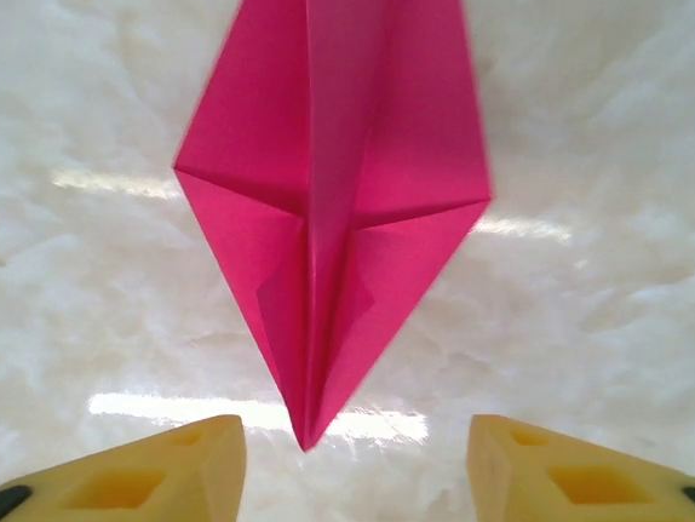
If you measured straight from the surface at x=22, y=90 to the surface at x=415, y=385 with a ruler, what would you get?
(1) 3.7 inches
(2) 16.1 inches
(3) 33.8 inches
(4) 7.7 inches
(4)
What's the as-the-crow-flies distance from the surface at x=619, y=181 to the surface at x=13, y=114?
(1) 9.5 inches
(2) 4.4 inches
(1)
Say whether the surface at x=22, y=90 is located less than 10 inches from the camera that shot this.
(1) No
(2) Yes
(2)
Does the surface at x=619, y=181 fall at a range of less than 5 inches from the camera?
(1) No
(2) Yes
(1)
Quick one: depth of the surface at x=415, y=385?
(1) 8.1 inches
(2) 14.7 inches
(1)
